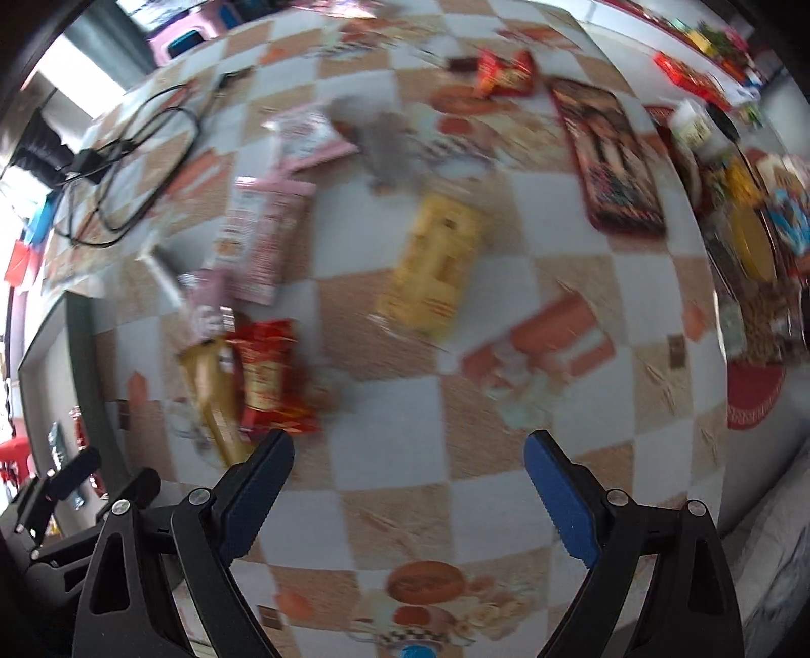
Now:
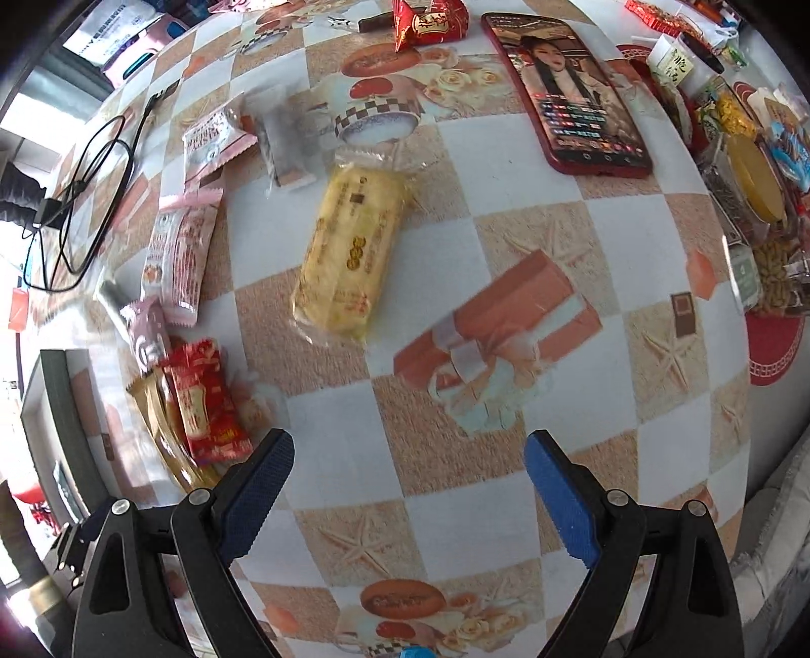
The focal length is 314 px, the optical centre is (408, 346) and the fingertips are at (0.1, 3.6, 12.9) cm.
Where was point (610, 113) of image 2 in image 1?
[639, 184]
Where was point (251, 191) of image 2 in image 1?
[340, 193]
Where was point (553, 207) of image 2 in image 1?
[588, 256]
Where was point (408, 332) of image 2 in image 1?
[473, 339]
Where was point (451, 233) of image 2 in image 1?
[512, 265]
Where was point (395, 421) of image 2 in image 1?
[451, 412]
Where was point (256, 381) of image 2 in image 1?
[326, 365]
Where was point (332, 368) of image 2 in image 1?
[405, 361]
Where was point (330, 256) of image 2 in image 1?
[424, 267]
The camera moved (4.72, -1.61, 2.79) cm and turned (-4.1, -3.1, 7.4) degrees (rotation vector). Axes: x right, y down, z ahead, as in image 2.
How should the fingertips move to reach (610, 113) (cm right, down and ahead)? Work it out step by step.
Same point in image 1: (639, 184)
Lens distortion: too large to triangulate
Depth ≈ 14.0 cm
Right of the camera ≈ 14.4 cm
Down from the camera ≈ -16.5 cm
From the fingertips = (right, down, depth) − fingertips = (14.4, -16.5, 14.0) − (0.1, 3.6, 12.9) = (14.3, -20.1, 1.1) cm
Between the fingers? no
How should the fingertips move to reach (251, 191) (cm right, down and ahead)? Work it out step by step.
Same point in image 1: (340, 193)
Lens distortion: too large to triangulate
Depth ≈ 15.9 cm
Right of the camera ≈ -9.7 cm
Down from the camera ≈ -9.5 cm
From the fingertips = (right, down, depth) − fingertips = (-9.7, -9.5, 15.9) − (0.1, 3.6, 12.9) = (-9.8, -13.1, 3.0) cm
Between the fingers? no
